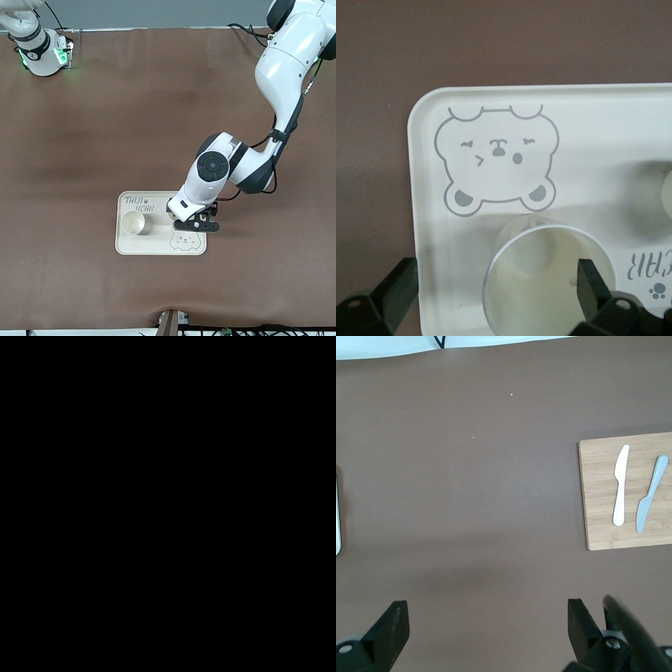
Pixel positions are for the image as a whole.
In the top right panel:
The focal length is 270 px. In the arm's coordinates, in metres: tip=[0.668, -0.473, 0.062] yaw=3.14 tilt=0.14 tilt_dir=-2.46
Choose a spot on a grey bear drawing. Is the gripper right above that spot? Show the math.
Grey bear drawing: at (496, 159)
Spot straight below the gripper: (494, 246)
Offset right in the image ≈ 0.004 m
Offset up in the image ≈ 0.072 m
Image right, in the arm's axes = (cos(yaw), sin(yaw)) = (cos(3.14), sin(3.14)) = (-1.000, 0.002)
Image up, in the arm's axes = (-sin(yaw), cos(yaw)) = (-0.002, -1.000)
Move = offset right × image right + offset up × image up = 0.004 × (-1.000, 0.002) + 0.072 × (-0.002, -1.000) = (-0.004, -0.072) m
New position = tip + move = (0.668, -0.473) + (-0.004, -0.072) = (0.664, -0.545) m
Distance to move = √((-0.004)² + (-0.072)²) = 0.072 m
Lined up (within 0.02 m)? 0.072 ≥ 0.02, so no
